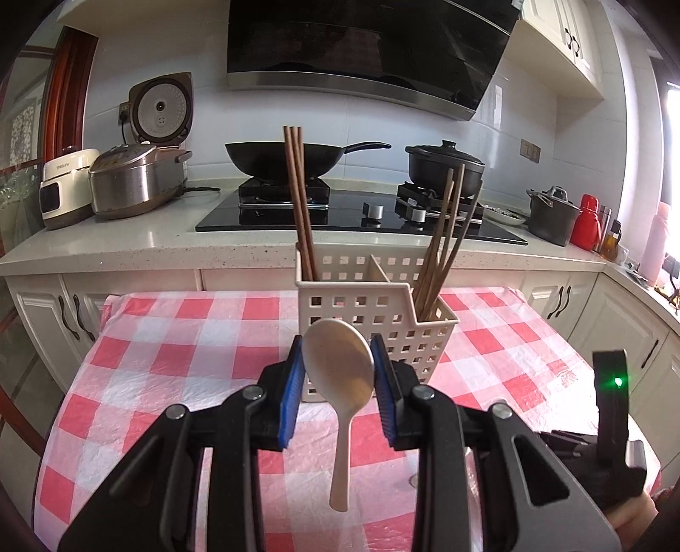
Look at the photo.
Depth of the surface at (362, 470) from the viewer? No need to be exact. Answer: Around 7 in
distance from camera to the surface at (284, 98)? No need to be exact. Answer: Around 30 in
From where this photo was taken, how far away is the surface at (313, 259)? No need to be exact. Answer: Around 10 in
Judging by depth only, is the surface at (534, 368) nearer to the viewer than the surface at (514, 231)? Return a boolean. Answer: True
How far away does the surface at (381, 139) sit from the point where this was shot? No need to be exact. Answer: Around 35 in
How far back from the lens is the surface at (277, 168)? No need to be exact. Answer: Around 21 in
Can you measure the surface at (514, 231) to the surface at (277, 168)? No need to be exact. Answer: Around 30 in
